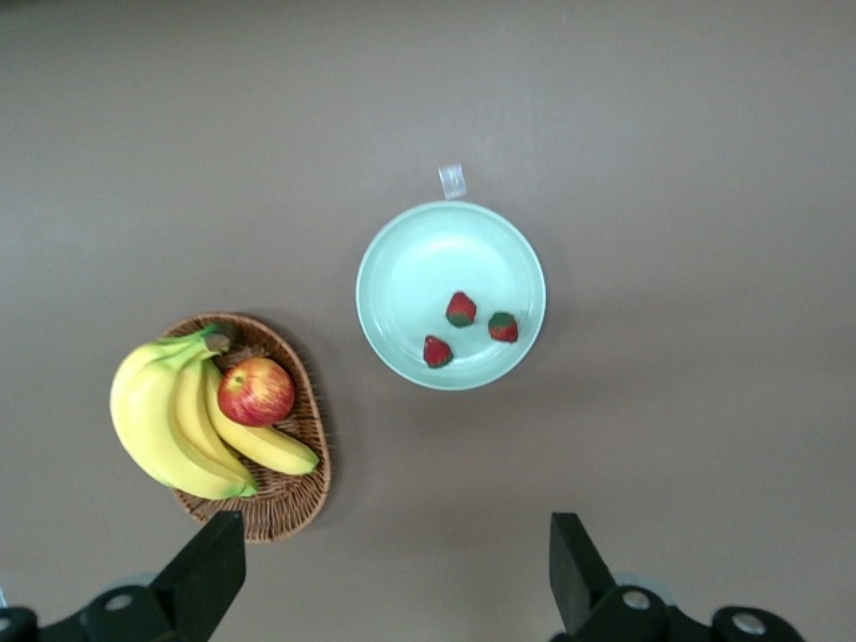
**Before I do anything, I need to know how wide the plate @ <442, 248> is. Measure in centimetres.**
19.7 cm

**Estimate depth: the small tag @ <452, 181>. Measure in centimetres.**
53.8 cm

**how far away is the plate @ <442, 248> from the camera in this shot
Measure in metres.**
0.549 m

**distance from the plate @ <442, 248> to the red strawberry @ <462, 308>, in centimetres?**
6.8 cm

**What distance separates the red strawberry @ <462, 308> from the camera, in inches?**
21.2 in

